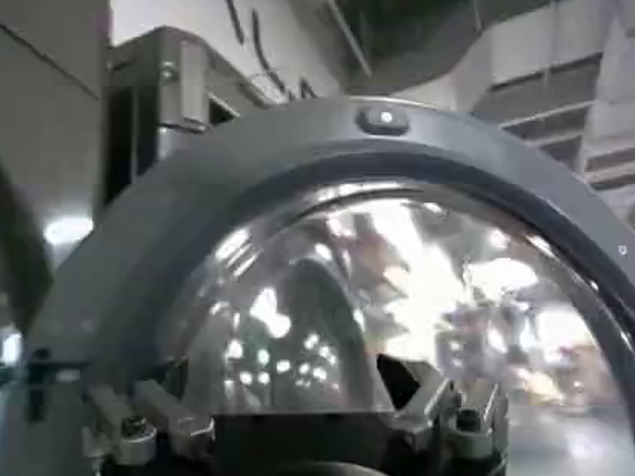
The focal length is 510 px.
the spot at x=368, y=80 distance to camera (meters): 5.584
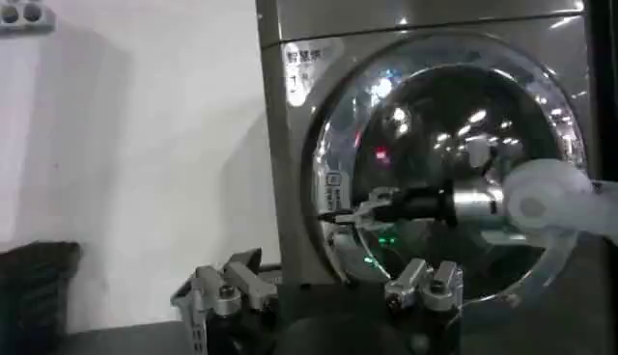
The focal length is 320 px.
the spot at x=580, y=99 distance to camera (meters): 0.654
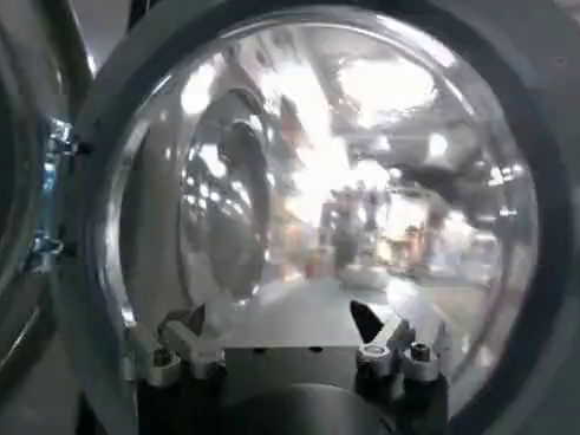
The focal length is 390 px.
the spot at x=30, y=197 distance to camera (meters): 0.376
